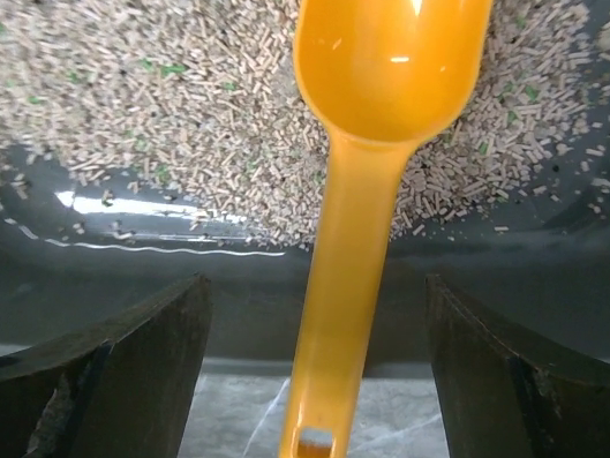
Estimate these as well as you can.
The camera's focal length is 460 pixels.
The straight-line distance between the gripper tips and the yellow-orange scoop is 9 cm.
